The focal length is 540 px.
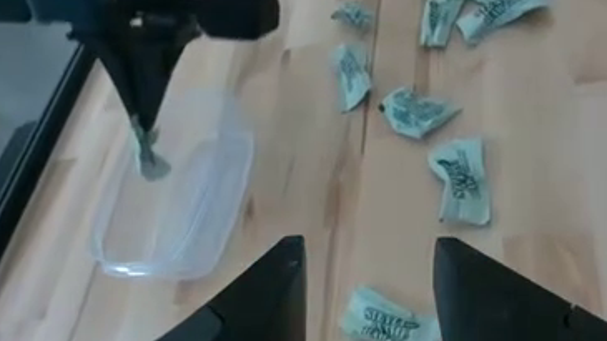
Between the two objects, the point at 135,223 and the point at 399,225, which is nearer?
the point at 399,225

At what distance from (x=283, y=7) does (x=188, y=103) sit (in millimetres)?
126

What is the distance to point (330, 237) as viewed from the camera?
1.108 ft

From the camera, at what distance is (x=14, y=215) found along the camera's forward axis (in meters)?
0.533

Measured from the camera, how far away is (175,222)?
0.416 meters

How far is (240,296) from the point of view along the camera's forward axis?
3.06 inches

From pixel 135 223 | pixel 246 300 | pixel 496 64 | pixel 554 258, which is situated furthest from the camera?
pixel 135 223

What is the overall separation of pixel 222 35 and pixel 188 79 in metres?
0.171

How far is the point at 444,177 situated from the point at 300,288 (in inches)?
9.19

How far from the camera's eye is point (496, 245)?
282mm

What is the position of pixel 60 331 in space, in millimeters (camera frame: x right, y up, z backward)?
(-193, -128, -435)

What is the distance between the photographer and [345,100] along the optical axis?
0.392 meters

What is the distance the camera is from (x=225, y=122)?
45.2 centimetres

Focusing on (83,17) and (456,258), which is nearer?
(456,258)

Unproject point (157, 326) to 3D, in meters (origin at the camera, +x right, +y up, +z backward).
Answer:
(-0.101, -0.108, -0.378)

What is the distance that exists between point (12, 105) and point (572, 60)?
139.12 inches

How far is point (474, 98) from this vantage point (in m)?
0.338

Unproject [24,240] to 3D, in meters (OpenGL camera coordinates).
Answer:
(-0.264, -0.066, -0.516)

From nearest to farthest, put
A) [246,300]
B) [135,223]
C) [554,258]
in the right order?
[246,300] < [554,258] < [135,223]

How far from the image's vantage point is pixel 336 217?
0.343 metres

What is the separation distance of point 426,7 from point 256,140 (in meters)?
0.162

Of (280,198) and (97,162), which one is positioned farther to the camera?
(97,162)

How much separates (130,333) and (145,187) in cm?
12.3
